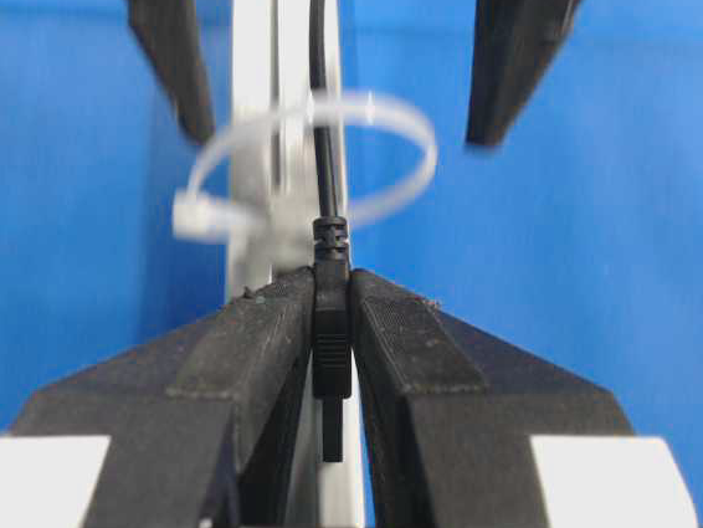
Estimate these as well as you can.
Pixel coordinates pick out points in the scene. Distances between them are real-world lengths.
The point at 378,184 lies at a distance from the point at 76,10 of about 109 mm.
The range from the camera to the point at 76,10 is 241 mm.
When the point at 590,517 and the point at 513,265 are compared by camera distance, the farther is the point at 513,265.
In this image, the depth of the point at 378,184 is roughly 227 mm.
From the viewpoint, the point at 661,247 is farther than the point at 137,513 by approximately 170 mm.
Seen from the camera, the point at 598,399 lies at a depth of 73 mm.
